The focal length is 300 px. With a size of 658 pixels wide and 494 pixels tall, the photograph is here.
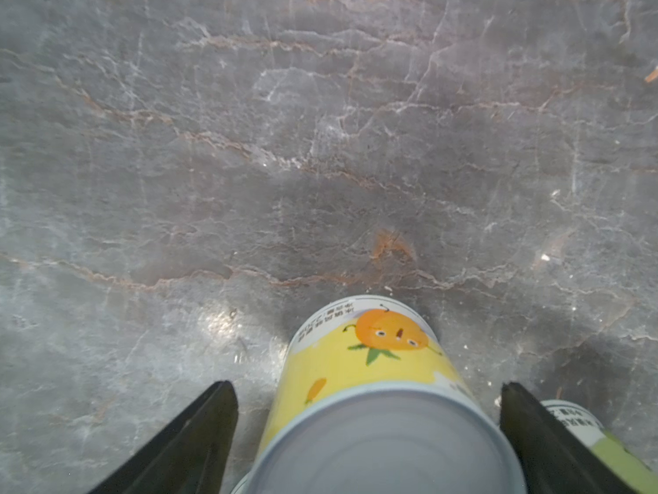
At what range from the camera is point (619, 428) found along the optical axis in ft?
0.461

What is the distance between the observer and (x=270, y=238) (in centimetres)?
12.8

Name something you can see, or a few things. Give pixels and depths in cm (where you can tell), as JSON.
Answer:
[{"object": "yellow-labelled can", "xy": [360, 357]}, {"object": "grey stone floor", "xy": [347, 137], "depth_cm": 12.0}]

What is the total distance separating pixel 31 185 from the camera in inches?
4.97

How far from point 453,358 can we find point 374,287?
5.0 centimetres

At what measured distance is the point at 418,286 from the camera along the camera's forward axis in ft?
0.426

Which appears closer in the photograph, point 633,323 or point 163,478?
point 163,478

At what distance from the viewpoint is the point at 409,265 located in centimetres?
12.8

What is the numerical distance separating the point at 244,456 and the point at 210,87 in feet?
0.488

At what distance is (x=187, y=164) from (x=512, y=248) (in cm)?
14.3

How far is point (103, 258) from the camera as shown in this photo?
130 millimetres

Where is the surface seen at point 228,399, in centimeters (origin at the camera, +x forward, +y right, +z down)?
(10.1, -3.1, 4.5)

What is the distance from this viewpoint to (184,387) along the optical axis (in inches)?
5.47

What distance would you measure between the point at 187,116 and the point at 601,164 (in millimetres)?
179

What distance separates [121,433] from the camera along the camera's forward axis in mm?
143

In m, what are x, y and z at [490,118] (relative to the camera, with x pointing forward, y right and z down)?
(0.117, 0.069, -0.052)

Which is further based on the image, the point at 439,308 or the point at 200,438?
the point at 439,308

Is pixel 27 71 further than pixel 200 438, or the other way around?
pixel 27 71
